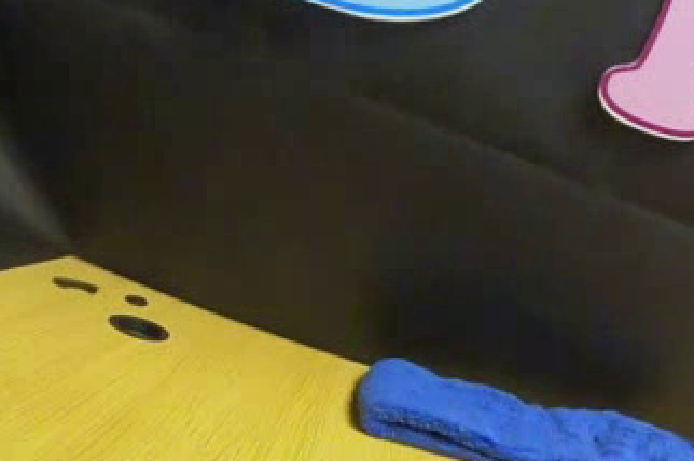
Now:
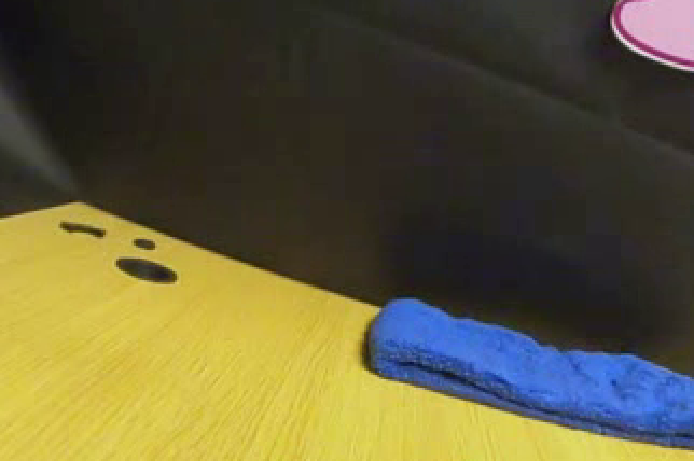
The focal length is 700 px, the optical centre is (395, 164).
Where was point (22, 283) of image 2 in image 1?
[18, 340]
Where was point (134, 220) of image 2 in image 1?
[125, 276]
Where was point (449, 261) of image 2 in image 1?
[434, 322]
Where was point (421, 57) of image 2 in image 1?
[411, 123]
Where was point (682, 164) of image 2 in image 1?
[664, 228]
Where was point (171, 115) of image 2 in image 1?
[164, 173]
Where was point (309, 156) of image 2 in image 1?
[299, 217]
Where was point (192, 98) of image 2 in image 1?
[185, 157]
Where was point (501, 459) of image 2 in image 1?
out of view
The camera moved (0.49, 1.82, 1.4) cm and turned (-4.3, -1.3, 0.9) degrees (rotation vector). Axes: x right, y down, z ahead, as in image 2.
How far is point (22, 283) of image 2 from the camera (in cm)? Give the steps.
Same point in image 1: (18, 340)
Lens distortion: too large to triangulate
Depth ~ 42.8 cm
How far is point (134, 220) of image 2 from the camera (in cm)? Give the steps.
Same point in image 1: (125, 276)
Lens distortion: too large to triangulate
Depth ~ 69.6 cm
